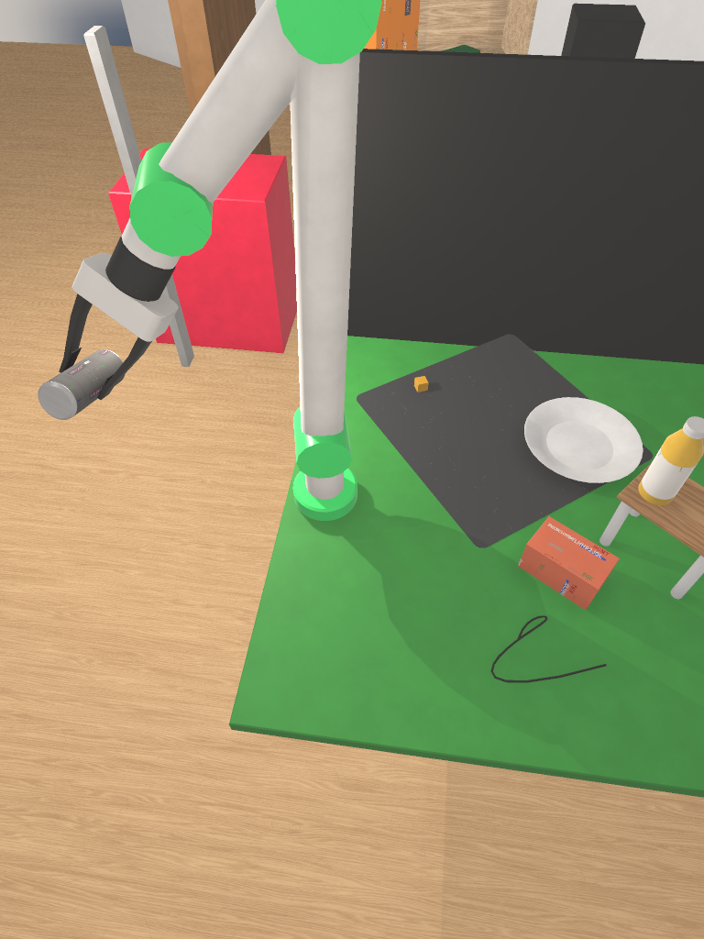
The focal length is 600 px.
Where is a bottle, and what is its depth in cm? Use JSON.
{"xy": [674, 463], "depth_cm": 85.0}
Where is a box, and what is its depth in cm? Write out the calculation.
Location: (567, 562)
Endpoints: (550, 586), (583, 536)
Apparent size = sqrt((583 - 550)**2 + (586 - 536)**2) = 60 px
True size ~ 9.4 cm
Depth = focal length * true size / apparent size = 600 * 9.4 / 60 = 94.0 cm
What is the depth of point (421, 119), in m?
1.20
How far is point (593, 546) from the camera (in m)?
0.94
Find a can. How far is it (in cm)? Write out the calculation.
Location: (78, 384)
Endpoints: (71, 367), (93, 401)
Apparent size = sqrt((93 - 71)**2 + (401 - 367)**2) = 40 px
True size ~ 5.1 cm
Depth = focal length * true size / apparent size = 600 * 5.1 / 40 = 76.5 cm
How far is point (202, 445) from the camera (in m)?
2.11
